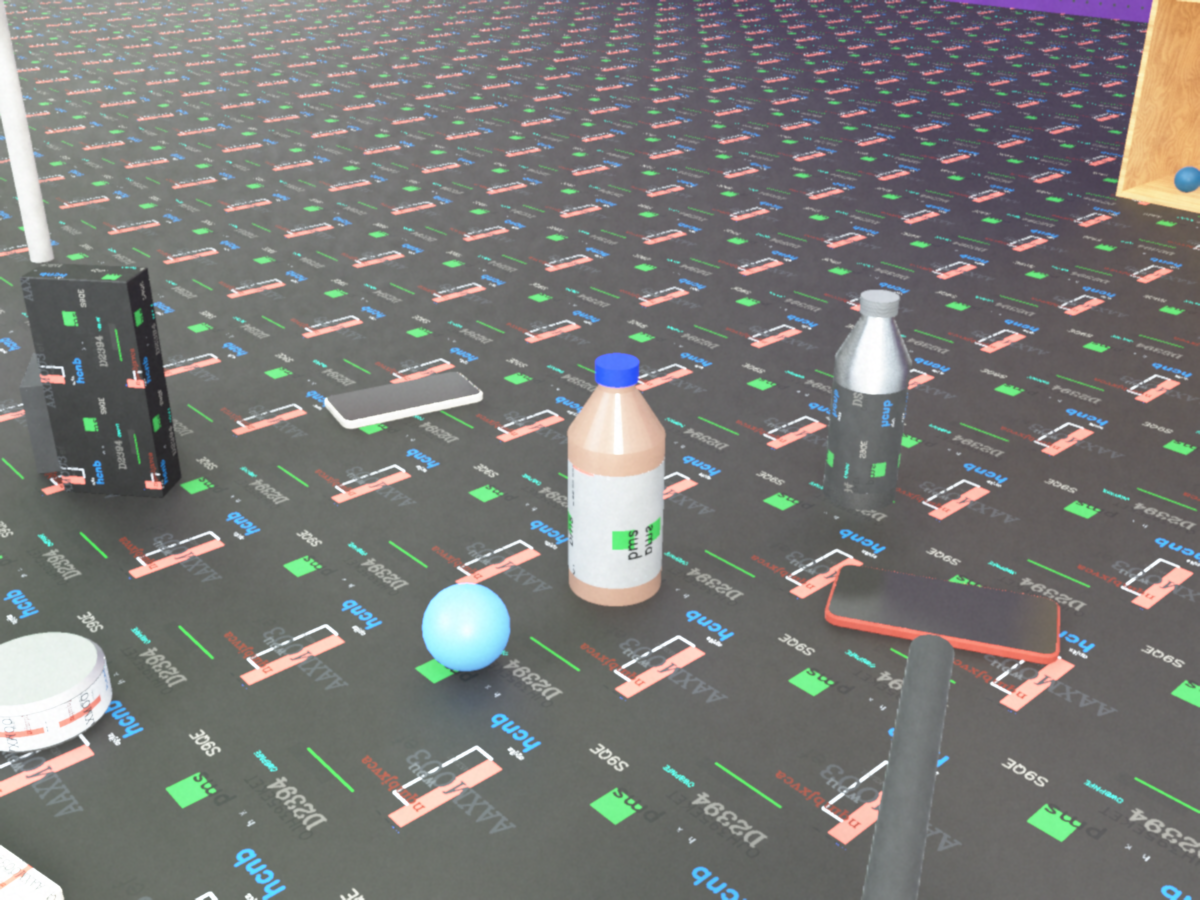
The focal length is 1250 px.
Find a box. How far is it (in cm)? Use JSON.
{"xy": [103, 378], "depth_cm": 100.7}
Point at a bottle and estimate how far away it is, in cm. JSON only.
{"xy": [868, 408], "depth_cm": 99.7}
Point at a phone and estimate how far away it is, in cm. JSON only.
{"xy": [946, 613], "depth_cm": 88.6}
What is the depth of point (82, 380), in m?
1.010
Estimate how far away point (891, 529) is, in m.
1.009
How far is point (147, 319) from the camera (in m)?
1.005
